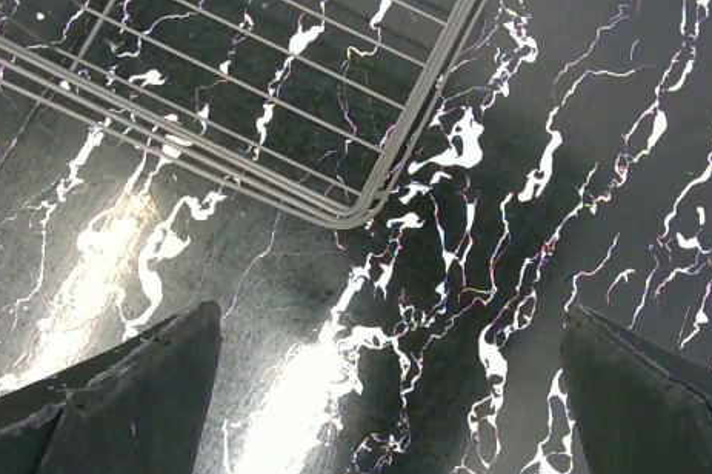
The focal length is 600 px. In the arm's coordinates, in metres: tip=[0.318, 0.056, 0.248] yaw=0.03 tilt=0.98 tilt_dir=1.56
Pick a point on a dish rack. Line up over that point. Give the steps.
Dish rack: at (257, 23)
Going straight down, the gripper lands at: (367, 309)
Error right in the picture ≈ -0.073 m
Error up in the picture ≈ 0.184 m
Picture right, in the arm's axes = (cos(yaw), sin(yaw)) = (cos(0.03), sin(0.03)) = (1.000, 0.030)
Picture up, in the arm's axes = (-sin(yaw), cos(yaw)) = (-0.030, 1.000)
Move = error right × picture right + error up × picture up = -0.073 × (1.000, 0.030) + 0.184 × (-0.030, 1.000) = (-0.079, 0.182) m
Goal = tip + move = (0.318, 0.056) + (-0.079, 0.182) = (0.239, 0.238) m
Length of the move = √((-0.079)² + 0.182²) = 0.198 m
Lined up before moving (within 0.02 m)? 0.198 ≥ 0.02, so no
